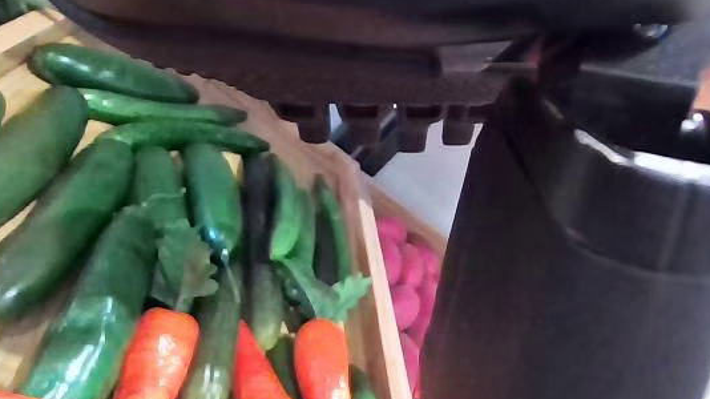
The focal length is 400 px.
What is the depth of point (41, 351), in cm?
20.9
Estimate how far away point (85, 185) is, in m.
0.289
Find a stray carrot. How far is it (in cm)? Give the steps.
Position in the image: (319, 339)
Edges: (303, 398), (350, 394)
Apparent span = sqrt((350 - 303)^2 + (398 - 394)^2) = 47 px
Physical span ≈ 3.6 cm
Distance from the camera = focal length * physical span / apparent span = 400 * 3.6 / 47 = 30.6 cm
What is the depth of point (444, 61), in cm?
6.5
